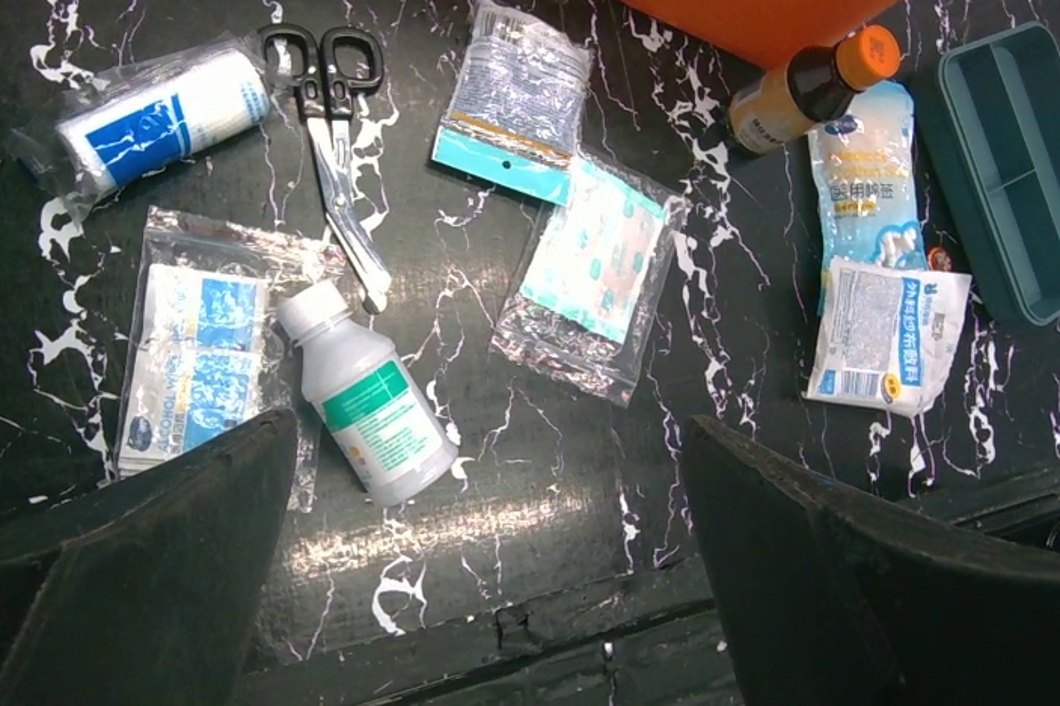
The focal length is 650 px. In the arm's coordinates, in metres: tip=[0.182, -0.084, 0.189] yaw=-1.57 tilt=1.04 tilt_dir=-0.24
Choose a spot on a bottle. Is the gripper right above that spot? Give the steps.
Bottle: at (359, 388)
Spot straight below the gripper: (365, 425)
Error right in the picture ~ -0.002 m
Error up in the picture ~ 0.016 m
Picture right, in the arm's axes = (cos(yaw), sin(yaw)) = (cos(-1.57), sin(-1.57)) = (0.001, -1.000)
Picture up, in the arm's axes = (-sin(yaw), cos(yaw)) = (1.000, 0.001)
Move = error right * picture right + error up * picture up = -0.002 * (0.001, -1.000) + 0.016 * (1.000, 0.001) = (0.016, 0.002) m
Goal = tip + move = (0.182, -0.084) + (0.016, 0.002) = (0.198, -0.082) m
Length of the move = sqrt(0.016**2 + 0.002**2) = 0.016 m
Lined up (within 0.02 m)? 0.016 < 0.02, so yes
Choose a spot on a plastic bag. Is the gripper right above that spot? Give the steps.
Plastic bag: at (576, 317)
Spot straight below the gripper: (365, 425)
Error right in the picture ~ 0.124 m
Error up in the picture ~ 0.061 m
Picture right, in the arm's axes = (cos(yaw), sin(yaw)) = (cos(-1.57), sin(-1.57)) = (0.001, -1.000)
Picture up, in the arm's axes = (-sin(yaw), cos(yaw)) = (1.000, 0.001)
Move = error right * picture right + error up * picture up = 0.124 * (0.001, -1.000) + 0.061 * (1.000, 0.001) = (0.061, -0.124) m
Goal = tip + move = (0.182, -0.084) + (0.061, -0.124) = (0.243, -0.208) m
Length of the move = sqrt(0.061**2 + (-0.124)**2) = 0.138 m
Lined up (within 0.02 m)? 0.138 >= 0.02, so no
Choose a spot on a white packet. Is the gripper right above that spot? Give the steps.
White packet: at (891, 310)
Spot straight below the gripper: (365, 425)
Error right in the picture ~ 0.338 m
Error up in the picture ~ 0.076 m
Picture right, in the arm's axes = (cos(yaw), sin(yaw)) = (cos(-1.57), sin(-1.57)) = (0.001, -1.000)
Picture up, in the arm's axes = (-sin(yaw), cos(yaw)) = (1.000, 0.001)
Move = error right * picture right + error up * picture up = 0.338 * (0.001, -1.000) + 0.076 * (1.000, 0.001) = (0.076, -0.338) m
Goal = tip + move = (0.182, -0.084) + (0.076, -0.338) = (0.258, -0.422) m
Length of the move = sqrt(0.076**2 + (-0.338)**2) = 0.346 m
Lined up (within 0.02 m)? 0.346 >= 0.02, so no
